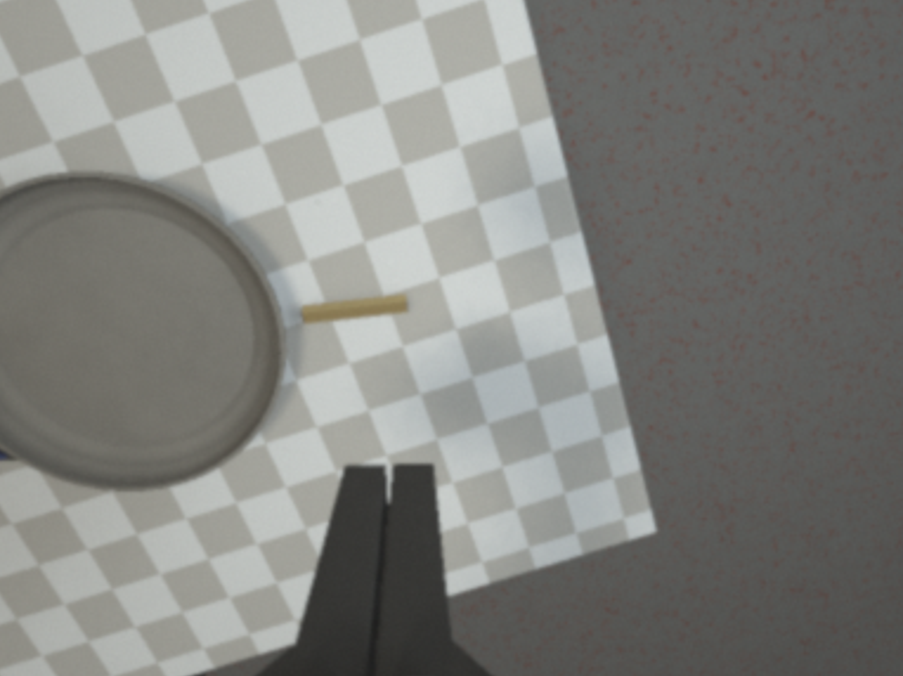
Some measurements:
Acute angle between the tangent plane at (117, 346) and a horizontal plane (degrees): 0°
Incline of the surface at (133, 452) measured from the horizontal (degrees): 27°
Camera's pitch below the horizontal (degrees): 67°
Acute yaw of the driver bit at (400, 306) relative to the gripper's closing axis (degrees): 5°
